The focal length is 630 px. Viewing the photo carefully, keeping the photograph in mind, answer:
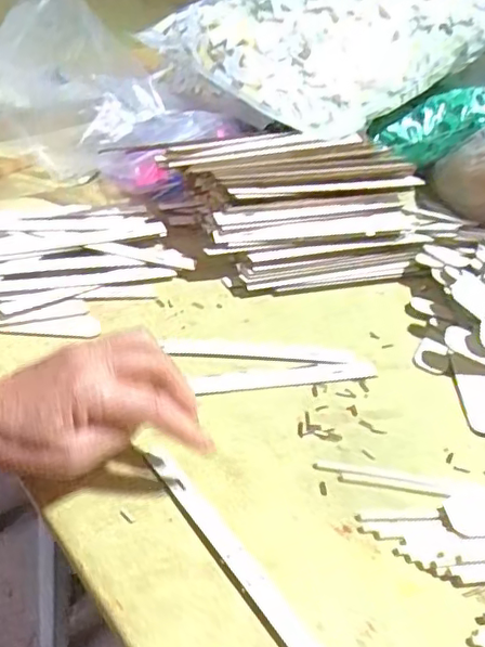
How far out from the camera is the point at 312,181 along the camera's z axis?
2.006 feet

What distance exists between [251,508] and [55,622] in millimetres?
643

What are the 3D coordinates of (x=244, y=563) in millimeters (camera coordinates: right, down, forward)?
(0, 136, 354)

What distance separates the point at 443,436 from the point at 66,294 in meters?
0.316

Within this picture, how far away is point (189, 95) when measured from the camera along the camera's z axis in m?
0.759

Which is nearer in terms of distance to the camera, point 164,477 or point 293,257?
point 164,477

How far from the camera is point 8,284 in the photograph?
505 millimetres

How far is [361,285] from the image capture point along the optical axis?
0.621m

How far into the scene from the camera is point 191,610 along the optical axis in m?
0.329

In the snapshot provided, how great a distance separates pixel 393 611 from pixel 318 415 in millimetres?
150

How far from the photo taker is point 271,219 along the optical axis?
1.935 ft

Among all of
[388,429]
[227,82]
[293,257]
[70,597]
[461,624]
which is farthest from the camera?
[70,597]

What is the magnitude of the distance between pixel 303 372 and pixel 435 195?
15.20 inches

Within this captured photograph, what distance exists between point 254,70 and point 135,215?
195mm

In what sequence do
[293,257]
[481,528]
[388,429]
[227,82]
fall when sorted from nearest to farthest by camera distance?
[481,528] < [388,429] < [293,257] < [227,82]

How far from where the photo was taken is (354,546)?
385mm

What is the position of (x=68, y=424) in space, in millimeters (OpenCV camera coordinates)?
(-94, 54, 329)

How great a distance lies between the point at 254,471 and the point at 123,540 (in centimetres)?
10.2

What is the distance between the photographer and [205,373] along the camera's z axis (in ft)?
1.576

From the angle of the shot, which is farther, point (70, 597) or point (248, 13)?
point (70, 597)

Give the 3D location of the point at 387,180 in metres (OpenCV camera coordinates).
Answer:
(0.138, -0.138, 0.637)

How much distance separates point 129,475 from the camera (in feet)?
1.286

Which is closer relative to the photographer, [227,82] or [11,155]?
[227,82]
